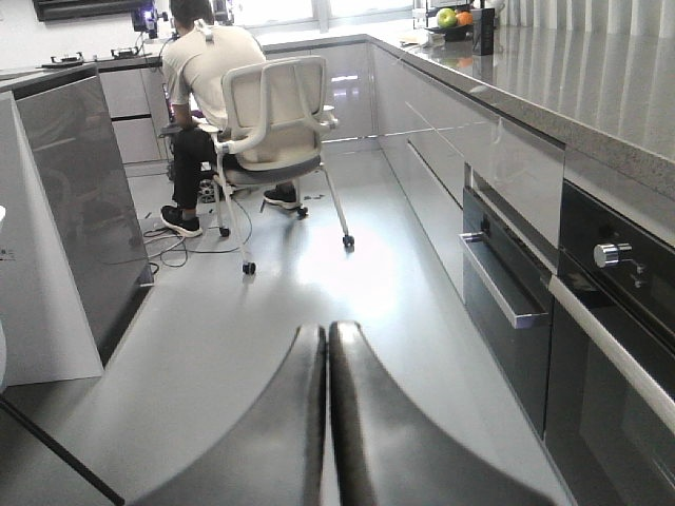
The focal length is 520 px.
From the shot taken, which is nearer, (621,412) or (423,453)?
(423,453)

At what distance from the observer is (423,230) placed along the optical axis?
8.114 ft

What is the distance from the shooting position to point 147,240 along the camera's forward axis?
2.751 metres

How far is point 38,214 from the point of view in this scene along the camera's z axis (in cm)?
148.8

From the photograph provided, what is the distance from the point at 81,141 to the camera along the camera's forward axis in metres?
1.732

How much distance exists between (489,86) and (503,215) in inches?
11.44

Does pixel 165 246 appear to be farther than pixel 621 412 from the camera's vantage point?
Yes

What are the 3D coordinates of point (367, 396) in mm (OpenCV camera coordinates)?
(7, 27, 85)

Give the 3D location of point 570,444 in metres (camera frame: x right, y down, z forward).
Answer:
(0.474, 0.417, 1.018)

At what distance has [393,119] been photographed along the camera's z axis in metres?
2.807

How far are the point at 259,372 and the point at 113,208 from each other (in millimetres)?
847

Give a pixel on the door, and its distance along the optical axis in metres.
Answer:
(89, 199), 1.756 metres

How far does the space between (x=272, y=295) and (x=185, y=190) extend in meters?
0.905

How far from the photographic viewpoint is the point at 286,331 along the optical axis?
1824mm

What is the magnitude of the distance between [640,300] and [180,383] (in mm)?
1333

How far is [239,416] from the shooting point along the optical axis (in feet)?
4.778

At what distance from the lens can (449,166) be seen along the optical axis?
1.657 m

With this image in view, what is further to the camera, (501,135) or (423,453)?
(501,135)
